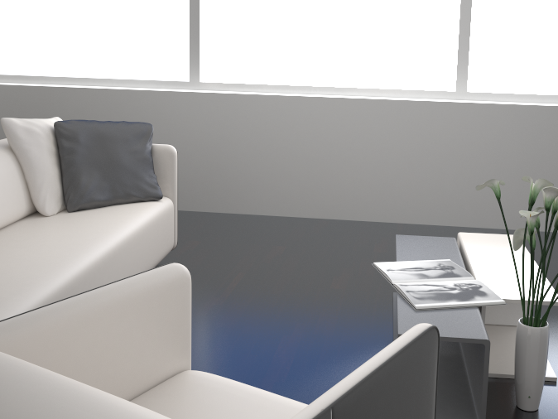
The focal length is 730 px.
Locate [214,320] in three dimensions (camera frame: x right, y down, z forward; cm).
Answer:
(-29, 49, 335)

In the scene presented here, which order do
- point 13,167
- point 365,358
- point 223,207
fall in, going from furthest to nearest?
1. point 223,207
2. point 13,167
3. point 365,358

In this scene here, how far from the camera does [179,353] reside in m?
1.98

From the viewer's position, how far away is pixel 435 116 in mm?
4915

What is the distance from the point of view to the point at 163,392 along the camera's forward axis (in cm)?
187

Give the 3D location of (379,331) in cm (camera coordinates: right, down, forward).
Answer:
(44, 53, 324)

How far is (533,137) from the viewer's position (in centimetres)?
482

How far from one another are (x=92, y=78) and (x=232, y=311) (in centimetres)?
280

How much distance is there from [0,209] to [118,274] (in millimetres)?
628

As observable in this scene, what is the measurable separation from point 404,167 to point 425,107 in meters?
0.45

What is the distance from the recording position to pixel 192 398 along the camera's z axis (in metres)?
1.84

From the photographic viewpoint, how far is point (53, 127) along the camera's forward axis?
3862 mm

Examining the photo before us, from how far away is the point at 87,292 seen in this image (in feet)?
5.72

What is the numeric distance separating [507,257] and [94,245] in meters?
1.79

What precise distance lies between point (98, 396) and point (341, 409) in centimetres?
39

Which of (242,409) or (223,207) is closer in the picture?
(242,409)

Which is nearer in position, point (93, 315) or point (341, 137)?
point (93, 315)

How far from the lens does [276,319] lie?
3370mm

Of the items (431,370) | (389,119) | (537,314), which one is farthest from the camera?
(389,119)

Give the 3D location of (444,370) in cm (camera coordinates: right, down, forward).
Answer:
(64, 62, 282)

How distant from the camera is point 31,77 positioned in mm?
5618

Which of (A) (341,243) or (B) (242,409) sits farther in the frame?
(A) (341,243)

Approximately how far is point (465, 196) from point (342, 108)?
106 centimetres
